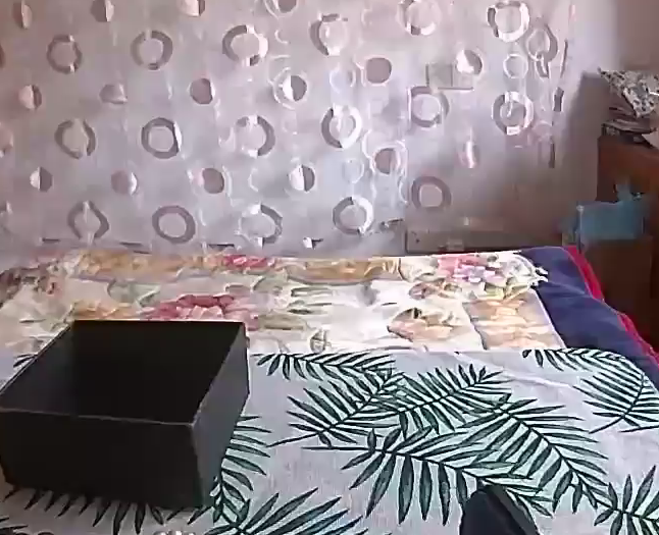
Q: Is the spot at pixel column 229, row 109 nearer than 3 feet to the camera or not? Yes or no?
A: no
Q: How far into the scene is the spot at pixel column 327, row 33, counting from the camera?
A: 6.8 feet.
Q: Please verify whether the lens is less than 3 feet from the spot at pixel column 563, row 214. Yes or no?
A: no
Q: Which one's nearer, the spot at pixel column 331, row 134 or the spot at pixel column 554, row 266?
A: The spot at pixel column 554, row 266 sits closer.
Q: Between the spot at pixel column 588, row 489 and the spot at pixel column 400, row 220, which is nearer the lens?
A: Going with the spot at pixel column 588, row 489.
